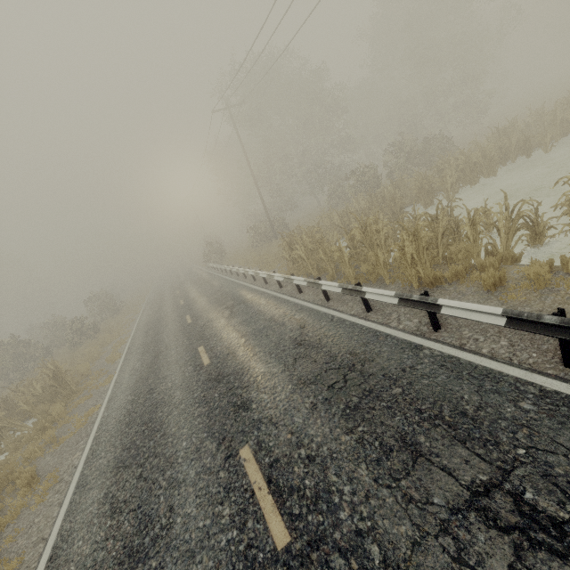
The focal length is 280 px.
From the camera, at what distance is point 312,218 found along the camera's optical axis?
2900cm

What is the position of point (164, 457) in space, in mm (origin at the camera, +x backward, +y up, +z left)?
(-5531, -3345, 2342)

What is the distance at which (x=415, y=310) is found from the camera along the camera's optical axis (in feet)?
21.7

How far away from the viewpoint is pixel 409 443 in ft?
11.8

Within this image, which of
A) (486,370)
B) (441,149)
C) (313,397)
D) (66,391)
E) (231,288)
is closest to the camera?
(486,370)

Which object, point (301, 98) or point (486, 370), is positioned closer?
point (486, 370)

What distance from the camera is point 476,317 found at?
434 cm

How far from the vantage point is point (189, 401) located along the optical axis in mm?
7023

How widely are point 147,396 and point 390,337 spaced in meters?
7.14

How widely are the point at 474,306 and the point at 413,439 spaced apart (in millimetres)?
2132

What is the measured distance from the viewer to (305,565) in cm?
290

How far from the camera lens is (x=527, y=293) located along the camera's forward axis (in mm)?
5410

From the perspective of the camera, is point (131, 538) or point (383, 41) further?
point (383, 41)

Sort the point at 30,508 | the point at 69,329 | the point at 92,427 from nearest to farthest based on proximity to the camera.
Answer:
the point at 30,508 < the point at 92,427 < the point at 69,329

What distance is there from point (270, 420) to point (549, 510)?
12.0 ft

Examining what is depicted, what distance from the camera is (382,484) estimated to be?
3283mm

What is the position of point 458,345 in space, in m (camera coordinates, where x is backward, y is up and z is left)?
(-4.98, -1.05, -3.03)

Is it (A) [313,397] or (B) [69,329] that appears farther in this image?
(B) [69,329]
